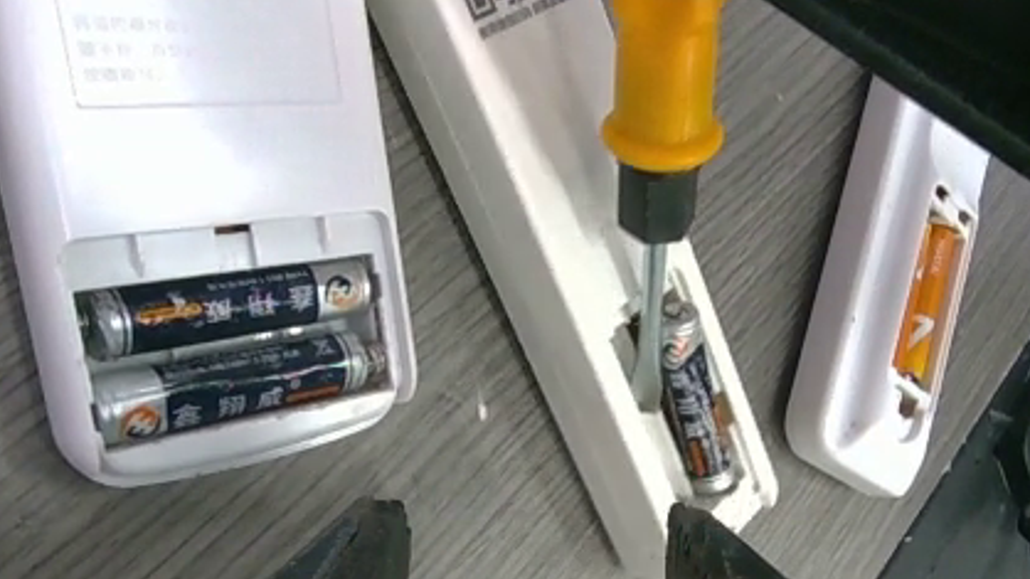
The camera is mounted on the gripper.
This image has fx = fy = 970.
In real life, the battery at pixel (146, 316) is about four centimetres long.
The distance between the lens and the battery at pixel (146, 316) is thirteen centimetres.
